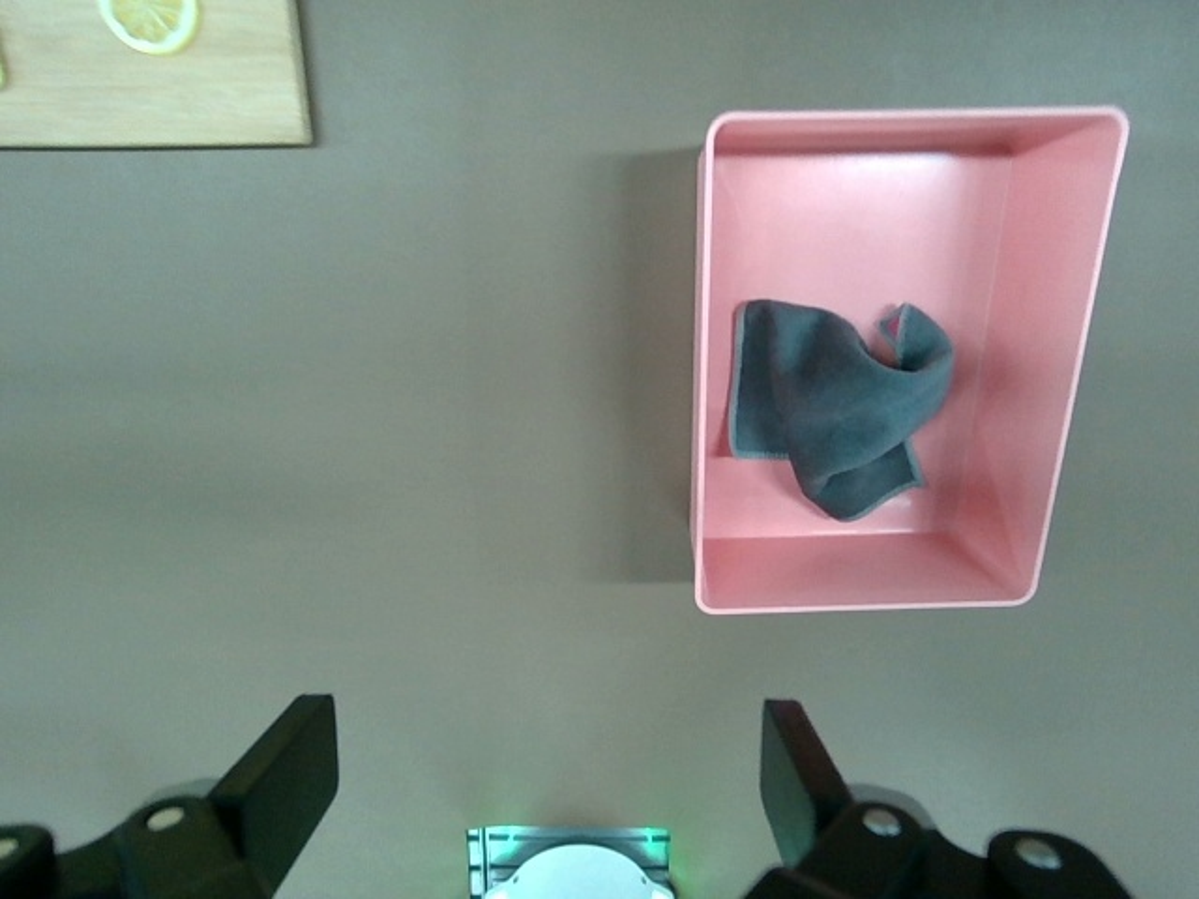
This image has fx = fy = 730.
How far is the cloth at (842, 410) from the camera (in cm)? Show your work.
Real size ≈ 15.0 cm
Edges: (729, 408), (935, 413)
Apparent size = √((935 - 729)² + (413 - 408)²) = 206 px
Distance = focal length · real size / apparent size = 730 · 15.0 / 206 = 53.2 cm
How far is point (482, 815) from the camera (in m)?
0.686
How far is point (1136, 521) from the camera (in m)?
0.597
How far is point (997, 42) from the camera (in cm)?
48.2
